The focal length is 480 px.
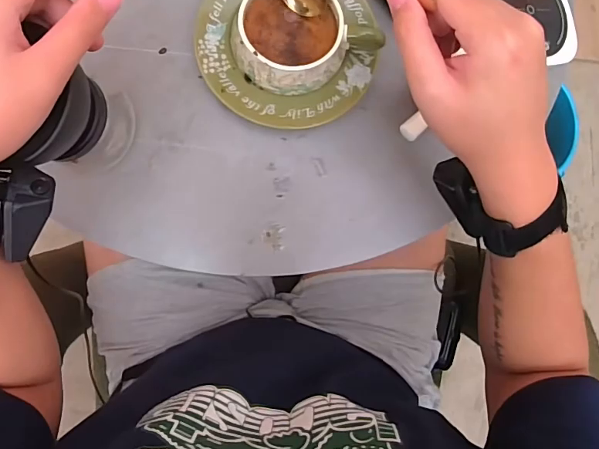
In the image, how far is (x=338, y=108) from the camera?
0.406 metres

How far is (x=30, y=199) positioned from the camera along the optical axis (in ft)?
0.731

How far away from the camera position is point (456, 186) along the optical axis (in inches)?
13.27

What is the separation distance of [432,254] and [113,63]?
467 millimetres

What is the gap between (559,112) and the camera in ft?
2.987

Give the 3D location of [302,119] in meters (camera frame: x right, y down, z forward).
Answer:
(0.004, -0.089, 0.401)

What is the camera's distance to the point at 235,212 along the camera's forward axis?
16.92 inches

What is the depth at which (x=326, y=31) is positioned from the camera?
1.192ft

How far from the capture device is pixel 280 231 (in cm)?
43.4

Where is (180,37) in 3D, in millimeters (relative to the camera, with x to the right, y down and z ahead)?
(-106, -175, 408)

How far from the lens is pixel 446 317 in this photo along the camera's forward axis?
72.4 cm

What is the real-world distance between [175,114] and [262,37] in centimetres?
10.9

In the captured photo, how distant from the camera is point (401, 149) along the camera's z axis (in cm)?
44.4

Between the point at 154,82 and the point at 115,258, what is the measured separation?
251mm

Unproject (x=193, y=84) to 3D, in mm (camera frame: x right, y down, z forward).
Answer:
(-96, -130, 417)
